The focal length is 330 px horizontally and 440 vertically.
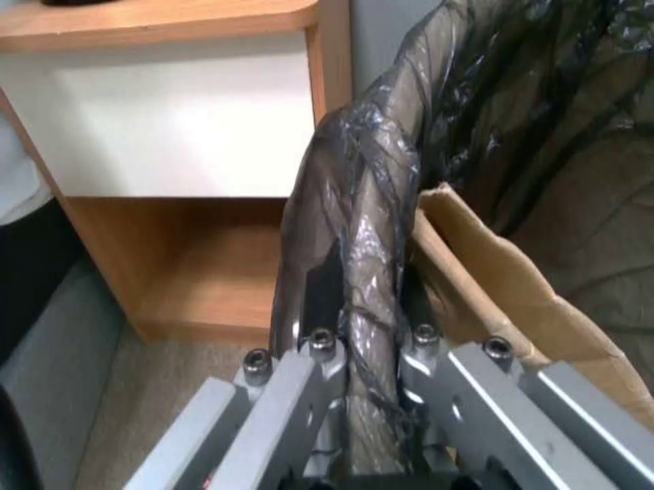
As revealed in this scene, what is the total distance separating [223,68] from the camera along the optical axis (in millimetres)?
346

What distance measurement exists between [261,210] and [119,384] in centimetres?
39.6

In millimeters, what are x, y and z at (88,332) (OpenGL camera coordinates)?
(-398, -108, -554)

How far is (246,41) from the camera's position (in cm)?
32.4

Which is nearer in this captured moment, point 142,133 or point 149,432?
point 142,133

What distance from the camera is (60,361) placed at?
50.6cm

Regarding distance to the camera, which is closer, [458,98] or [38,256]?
[458,98]

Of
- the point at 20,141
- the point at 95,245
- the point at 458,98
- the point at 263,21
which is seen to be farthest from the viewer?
the point at 95,245

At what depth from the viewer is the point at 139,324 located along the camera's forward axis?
64.8 cm

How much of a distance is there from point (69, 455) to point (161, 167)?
0.382 metres

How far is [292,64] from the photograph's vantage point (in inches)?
12.97

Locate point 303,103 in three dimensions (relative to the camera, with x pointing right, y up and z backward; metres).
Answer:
(-0.024, 0.114, -0.351)

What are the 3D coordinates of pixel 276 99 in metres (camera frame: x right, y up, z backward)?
(-0.053, 0.119, -0.355)

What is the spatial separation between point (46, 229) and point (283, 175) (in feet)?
1.148

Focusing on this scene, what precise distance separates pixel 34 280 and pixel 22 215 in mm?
80

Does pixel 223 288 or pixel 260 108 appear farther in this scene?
pixel 223 288

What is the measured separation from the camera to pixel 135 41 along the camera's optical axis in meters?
0.324

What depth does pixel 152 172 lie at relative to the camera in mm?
446

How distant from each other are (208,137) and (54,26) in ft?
0.556

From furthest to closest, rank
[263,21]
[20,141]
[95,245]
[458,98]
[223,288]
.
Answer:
[223,288]
[95,245]
[20,141]
[263,21]
[458,98]

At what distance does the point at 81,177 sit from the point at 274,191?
28.4cm

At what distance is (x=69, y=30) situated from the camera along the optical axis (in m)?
0.334

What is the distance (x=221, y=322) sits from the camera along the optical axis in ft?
2.069
